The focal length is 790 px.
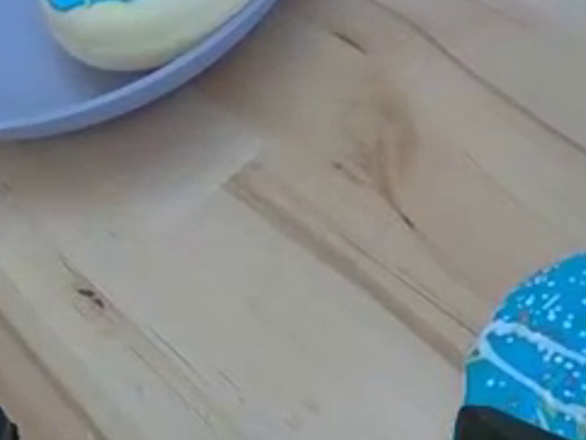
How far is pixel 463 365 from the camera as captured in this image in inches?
7.92

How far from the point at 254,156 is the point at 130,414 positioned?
0.088 meters

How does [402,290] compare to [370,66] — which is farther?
[370,66]

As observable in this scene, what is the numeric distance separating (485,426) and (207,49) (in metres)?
0.166

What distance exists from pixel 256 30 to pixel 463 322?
0.126 metres

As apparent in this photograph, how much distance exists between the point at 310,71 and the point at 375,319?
0.091m

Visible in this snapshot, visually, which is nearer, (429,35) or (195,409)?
(195,409)

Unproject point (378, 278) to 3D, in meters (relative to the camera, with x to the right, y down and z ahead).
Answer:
(0.022, 0.016, 0.218)

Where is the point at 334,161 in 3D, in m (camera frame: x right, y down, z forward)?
(0.011, -0.017, 0.242)

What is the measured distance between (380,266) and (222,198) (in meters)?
0.052

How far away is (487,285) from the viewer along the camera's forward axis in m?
0.213

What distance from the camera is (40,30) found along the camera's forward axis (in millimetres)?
286

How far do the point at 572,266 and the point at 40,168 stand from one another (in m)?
0.164

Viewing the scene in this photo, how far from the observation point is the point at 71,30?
24.7 cm

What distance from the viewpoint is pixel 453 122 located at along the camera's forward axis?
244 mm

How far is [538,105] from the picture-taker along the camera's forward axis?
0.797 feet

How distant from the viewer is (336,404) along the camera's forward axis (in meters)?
0.199

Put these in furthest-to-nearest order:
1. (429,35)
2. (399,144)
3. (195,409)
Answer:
(429,35) → (399,144) → (195,409)

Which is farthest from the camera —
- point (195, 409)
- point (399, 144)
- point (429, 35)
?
point (429, 35)

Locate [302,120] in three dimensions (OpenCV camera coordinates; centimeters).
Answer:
(0.2, -3.0, 25.2)

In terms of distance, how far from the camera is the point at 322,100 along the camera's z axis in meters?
0.255

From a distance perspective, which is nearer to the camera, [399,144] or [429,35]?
[399,144]

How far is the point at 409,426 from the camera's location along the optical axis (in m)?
0.194
